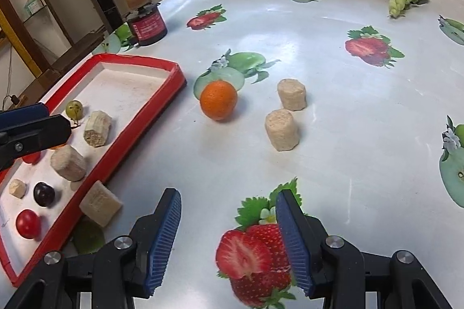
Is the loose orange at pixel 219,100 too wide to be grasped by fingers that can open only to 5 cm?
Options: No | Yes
No
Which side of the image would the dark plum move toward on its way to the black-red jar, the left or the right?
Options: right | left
right
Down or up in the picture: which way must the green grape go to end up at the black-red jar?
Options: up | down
up
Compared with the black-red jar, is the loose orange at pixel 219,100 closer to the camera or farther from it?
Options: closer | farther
closer
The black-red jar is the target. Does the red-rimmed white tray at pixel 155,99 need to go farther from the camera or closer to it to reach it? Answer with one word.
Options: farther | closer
farther
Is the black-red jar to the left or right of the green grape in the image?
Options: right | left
right
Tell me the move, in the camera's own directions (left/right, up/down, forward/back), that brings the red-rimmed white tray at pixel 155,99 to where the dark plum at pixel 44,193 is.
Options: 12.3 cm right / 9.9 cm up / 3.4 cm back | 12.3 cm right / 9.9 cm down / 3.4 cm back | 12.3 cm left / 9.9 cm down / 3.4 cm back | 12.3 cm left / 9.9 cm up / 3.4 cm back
12.3 cm left / 9.9 cm down / 3.4 cm back
